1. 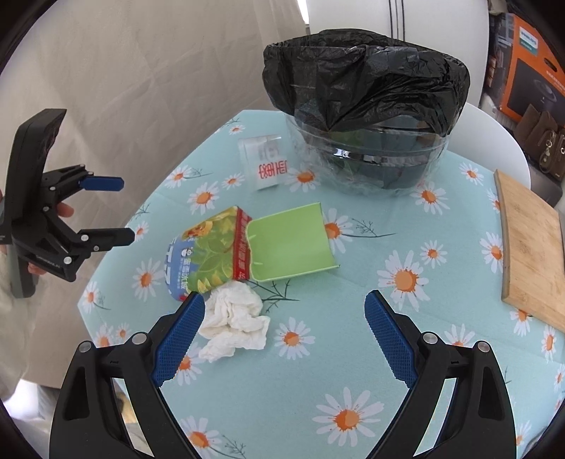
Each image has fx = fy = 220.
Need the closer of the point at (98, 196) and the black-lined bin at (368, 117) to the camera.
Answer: black-lined bin at (368, 117)
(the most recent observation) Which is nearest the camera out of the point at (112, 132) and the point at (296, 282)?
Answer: point at (296, 282)
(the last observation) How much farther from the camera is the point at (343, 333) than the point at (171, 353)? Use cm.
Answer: 11.9
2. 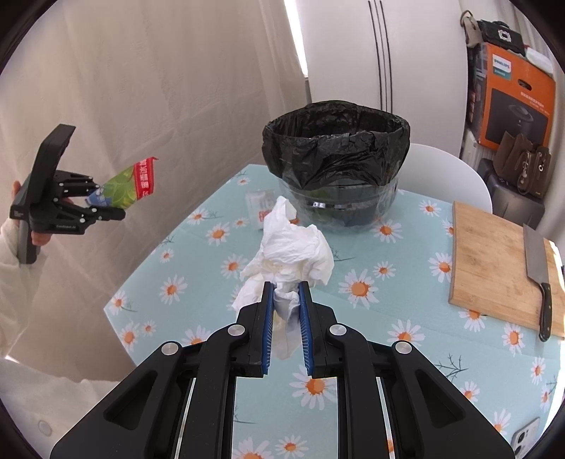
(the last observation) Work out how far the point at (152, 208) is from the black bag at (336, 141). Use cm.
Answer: 62.9
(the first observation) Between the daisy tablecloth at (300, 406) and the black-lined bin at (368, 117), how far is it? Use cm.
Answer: 25.6
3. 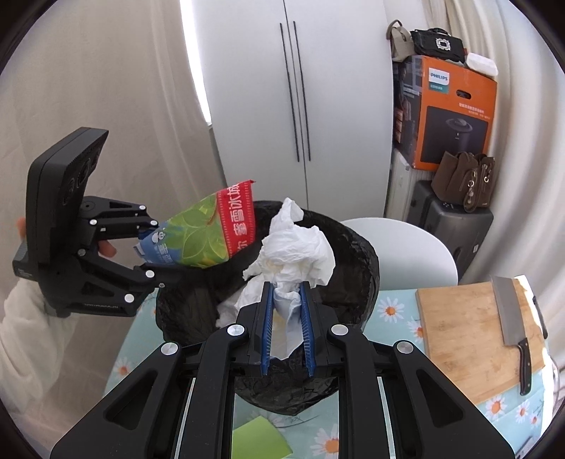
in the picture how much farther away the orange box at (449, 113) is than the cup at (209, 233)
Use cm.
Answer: 43.1
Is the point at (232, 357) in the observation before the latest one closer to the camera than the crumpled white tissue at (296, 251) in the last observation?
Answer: Yes
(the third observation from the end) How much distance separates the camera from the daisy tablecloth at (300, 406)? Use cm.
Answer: 15.5
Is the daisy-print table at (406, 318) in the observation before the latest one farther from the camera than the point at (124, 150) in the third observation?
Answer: No
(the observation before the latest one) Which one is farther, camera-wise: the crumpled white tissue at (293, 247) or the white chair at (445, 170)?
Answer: white chair
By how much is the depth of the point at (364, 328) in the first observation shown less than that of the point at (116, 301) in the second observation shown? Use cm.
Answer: 18.1
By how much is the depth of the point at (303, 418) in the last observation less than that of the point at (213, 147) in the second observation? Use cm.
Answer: 54.1
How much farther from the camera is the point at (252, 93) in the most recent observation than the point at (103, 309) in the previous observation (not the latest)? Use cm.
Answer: 43.0
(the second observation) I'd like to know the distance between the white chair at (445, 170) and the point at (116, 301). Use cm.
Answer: 84.6
